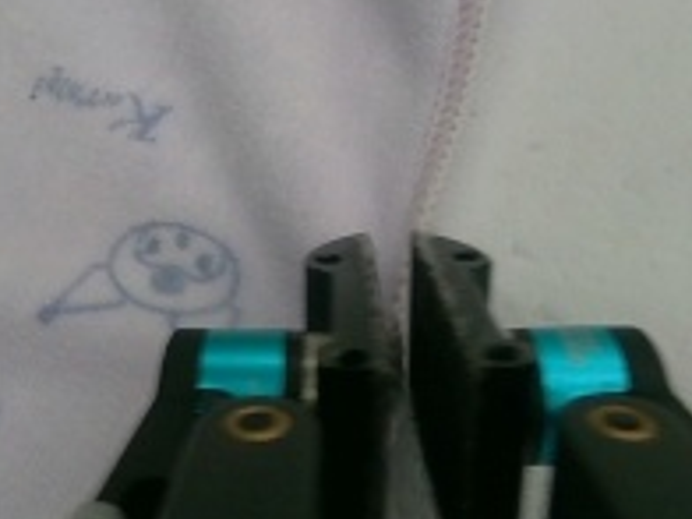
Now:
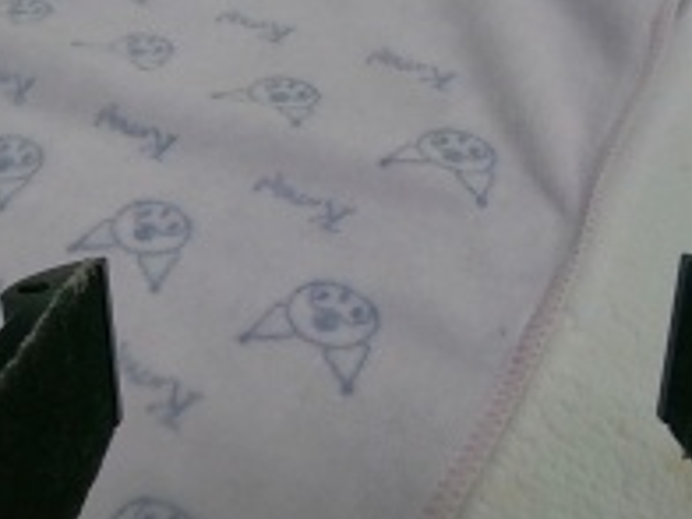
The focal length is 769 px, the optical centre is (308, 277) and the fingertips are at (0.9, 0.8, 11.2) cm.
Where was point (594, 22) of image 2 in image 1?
out of view
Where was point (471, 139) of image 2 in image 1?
[197, 238]
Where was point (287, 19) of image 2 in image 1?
out of view
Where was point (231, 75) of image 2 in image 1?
out of view
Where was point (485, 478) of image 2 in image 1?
out of view
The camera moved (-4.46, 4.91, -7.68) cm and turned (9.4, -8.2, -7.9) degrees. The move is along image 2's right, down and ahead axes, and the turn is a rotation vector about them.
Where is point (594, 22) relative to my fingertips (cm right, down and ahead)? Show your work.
In image 1: out of view, so can't triangulate
Depth ≈ 23.1 cm
Right of the camera = (x - centre x) × depth / focal length = (594 - 308) × 23.1 / 769 = 8.6 cm
Down from the camera = (y - centre y) × depth / focal length = (22 - 277) × 23.1 / 769 = -7.7 cm
Offset = (right, down, depth) - fingertips = (8.6, -7.7, 23.1) - (0.9, 0.8, 11.2) = (7.7, -8.5, 11.9) cm
Would the fingertips close on that exact spot? no
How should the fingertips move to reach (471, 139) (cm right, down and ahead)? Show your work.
In image 1: (197, 238)
Lens distortion: small
Corrected for the turn = (197, 238) rotated by (-9.4, 8.2, 7.9) degrees = (305, 357)
Shift in y = 357 - 139 = 218 px
Pixels from centre = 357 - 277 = 80 px
Depth = (focal length × move down - pixels from centre × move ahead) / shift = (769 × 4.91 - 80 × (-7.68)) / 218 = (3775.79 - (-614.4)) / 218 = 4390.19 / 218 = 20.1 cm
Right of the camera = (x - centre x) × depth / focal length = (471 - 308) × 20.1 / 769 = 4.3 cm
Down from the camera = (y - centre y) × depth / focal length = (139 - 277) × 20.1 / 769 = -3.6 cm
Offset = (right, down, depth) - fingertips = (4.3, -3.6, 20.1) - (0.9, 0.8, 11.2) = (3.4, -4.4, 8.9) cm
Would the fingertips close on that exact spot? no
